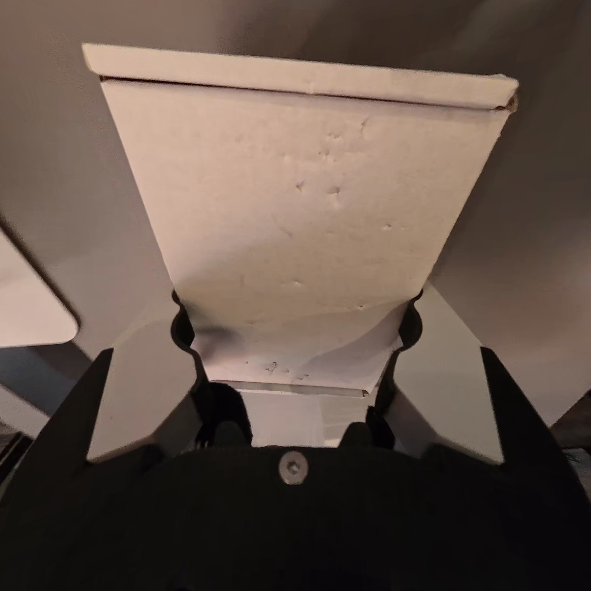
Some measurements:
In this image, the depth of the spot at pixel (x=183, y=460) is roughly 5.0 centimetres.
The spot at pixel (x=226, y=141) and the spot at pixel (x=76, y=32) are 12.5 centimetres apart.
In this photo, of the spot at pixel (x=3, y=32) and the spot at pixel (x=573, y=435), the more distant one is the spot at pixel (x=573, y=435).
